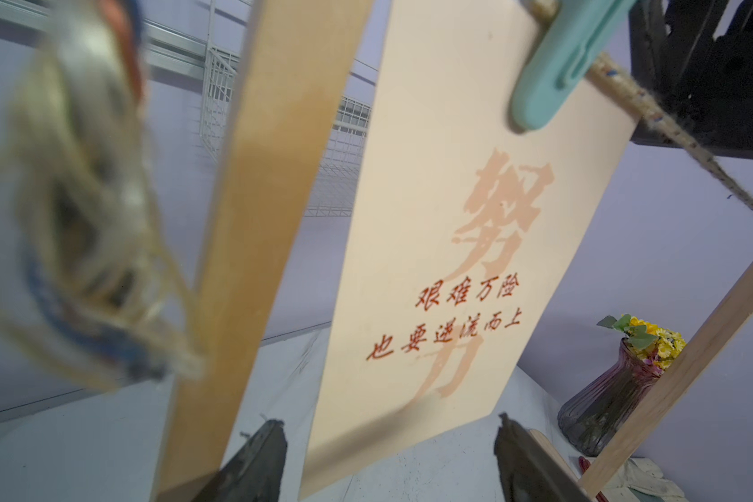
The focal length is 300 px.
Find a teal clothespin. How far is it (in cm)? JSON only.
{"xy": [583, 25], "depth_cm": 8.0}
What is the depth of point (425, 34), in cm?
7.0
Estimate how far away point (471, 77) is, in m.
0.08
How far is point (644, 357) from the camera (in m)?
0.53
